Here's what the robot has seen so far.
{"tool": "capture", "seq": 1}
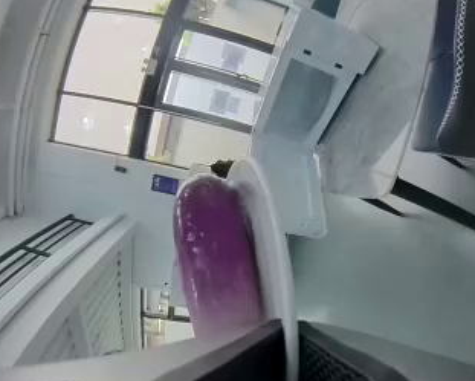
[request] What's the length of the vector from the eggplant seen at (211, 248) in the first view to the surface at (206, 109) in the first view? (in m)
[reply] about 4.12 metres
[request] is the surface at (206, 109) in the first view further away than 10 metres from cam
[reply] no
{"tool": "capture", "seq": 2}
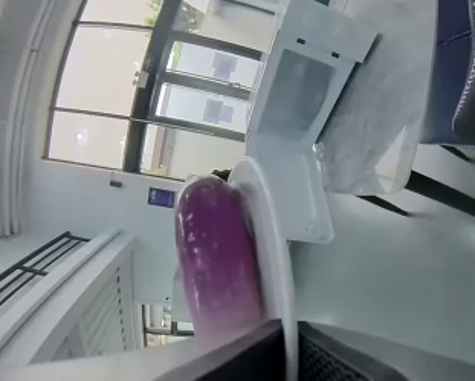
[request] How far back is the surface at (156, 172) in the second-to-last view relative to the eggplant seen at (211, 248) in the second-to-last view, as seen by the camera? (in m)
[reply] about 3.84 metres
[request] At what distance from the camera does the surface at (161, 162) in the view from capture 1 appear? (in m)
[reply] about 4.09 metres
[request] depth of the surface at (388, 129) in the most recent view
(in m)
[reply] about 0.42 metres
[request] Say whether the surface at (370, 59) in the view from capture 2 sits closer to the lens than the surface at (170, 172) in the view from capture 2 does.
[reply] yes
